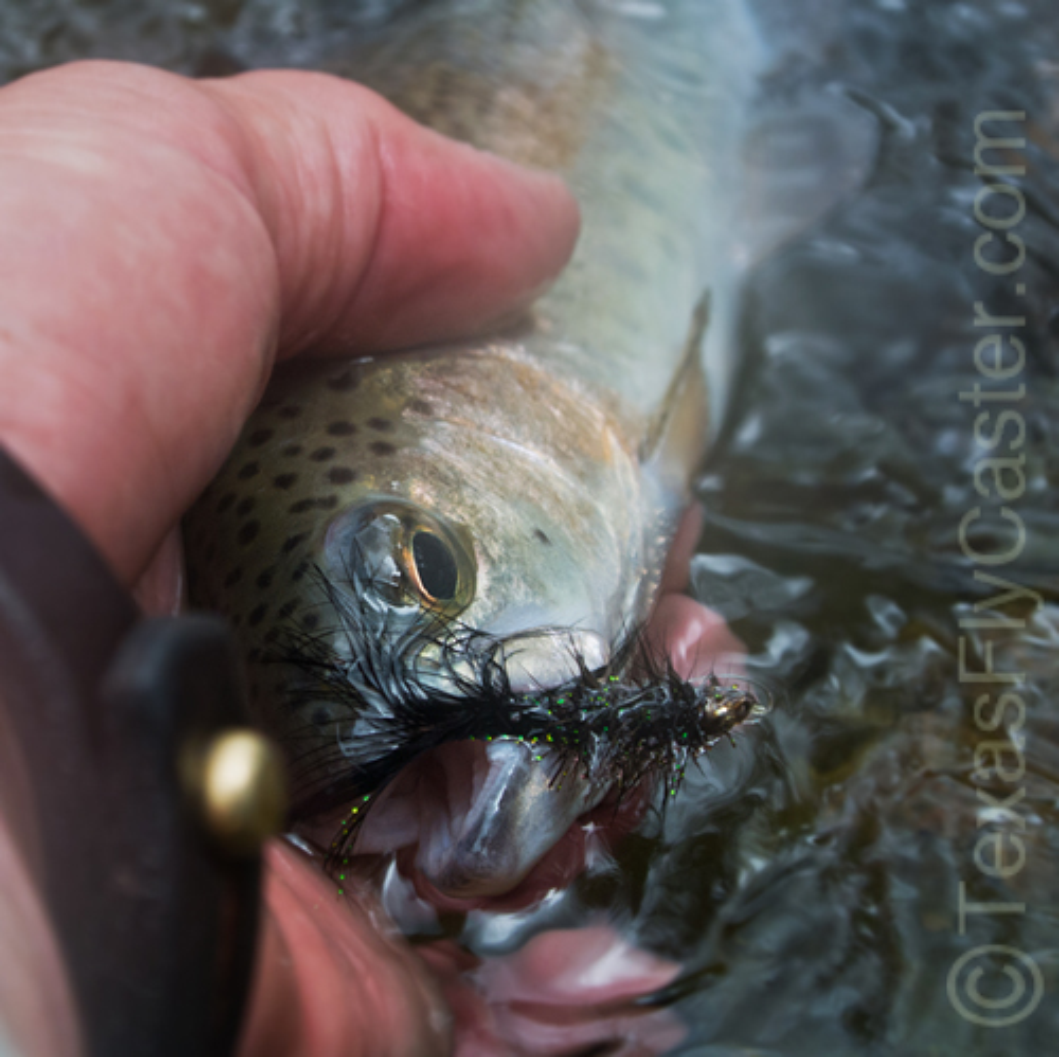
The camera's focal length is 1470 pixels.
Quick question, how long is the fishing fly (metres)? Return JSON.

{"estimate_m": 0.054}

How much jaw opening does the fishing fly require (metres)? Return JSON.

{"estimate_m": 0.012}

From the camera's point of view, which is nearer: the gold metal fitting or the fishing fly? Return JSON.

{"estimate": "gold metal fitting"}

